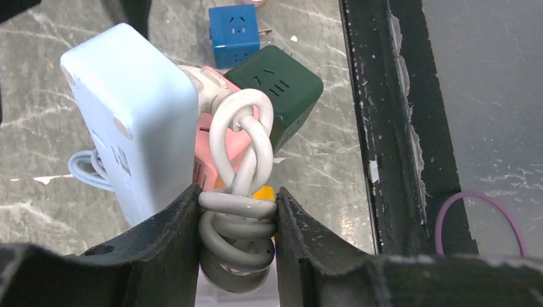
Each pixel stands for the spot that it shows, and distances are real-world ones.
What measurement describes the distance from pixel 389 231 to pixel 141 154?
38.7cm

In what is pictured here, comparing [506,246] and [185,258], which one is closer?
[185,258]

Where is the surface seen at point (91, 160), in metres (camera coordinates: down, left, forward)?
(0.009, 0.230, 0.402)

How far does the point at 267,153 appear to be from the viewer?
13.1 cm

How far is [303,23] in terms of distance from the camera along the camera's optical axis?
0.47 meters

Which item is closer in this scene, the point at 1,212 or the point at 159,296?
the point at 159,296

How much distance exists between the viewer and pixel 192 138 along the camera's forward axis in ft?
0.42

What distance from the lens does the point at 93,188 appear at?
1.341 feet

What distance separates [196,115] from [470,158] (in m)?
0.45

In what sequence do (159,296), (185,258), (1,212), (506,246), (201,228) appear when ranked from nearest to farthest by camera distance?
(159,296)
(185,258)
(201,228)
(1,212)
(506,246)

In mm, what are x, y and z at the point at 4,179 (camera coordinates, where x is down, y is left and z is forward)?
(33, 346, 401)

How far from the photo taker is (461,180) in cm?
44.7

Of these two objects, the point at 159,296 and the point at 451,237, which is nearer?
the point at 159,296

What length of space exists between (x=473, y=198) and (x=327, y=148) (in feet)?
0.67

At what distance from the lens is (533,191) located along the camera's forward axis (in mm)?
454

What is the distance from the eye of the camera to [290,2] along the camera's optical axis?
48.0 centimetres

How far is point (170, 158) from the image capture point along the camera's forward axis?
126mm

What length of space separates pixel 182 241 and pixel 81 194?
15.04 inches

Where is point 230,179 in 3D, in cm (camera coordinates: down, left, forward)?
(1.1, 1.7, 13.2)

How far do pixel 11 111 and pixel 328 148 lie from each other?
1.409 feet

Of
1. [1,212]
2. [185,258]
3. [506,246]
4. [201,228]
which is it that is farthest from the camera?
[506,246]

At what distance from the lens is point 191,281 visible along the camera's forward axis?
0.355ft
